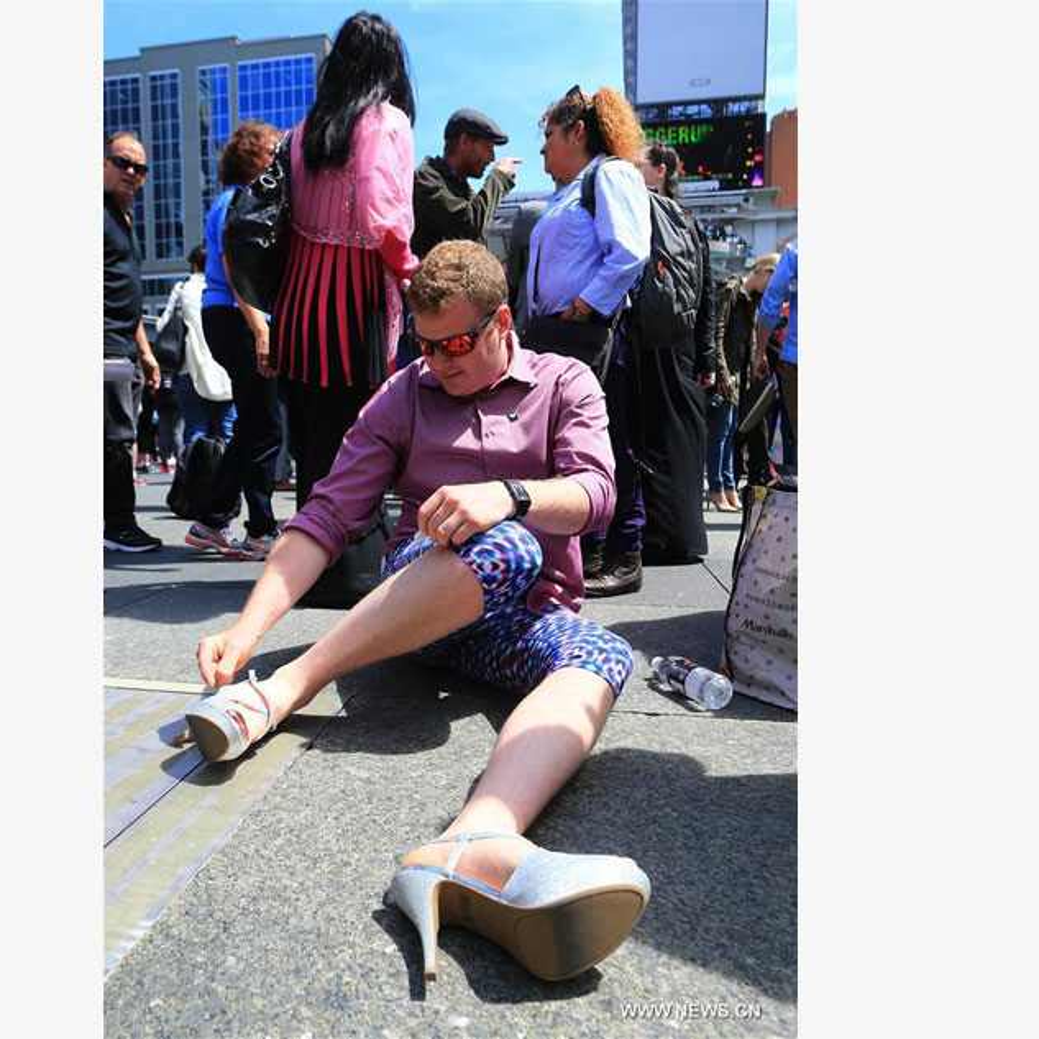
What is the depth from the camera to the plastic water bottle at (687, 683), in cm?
216.6
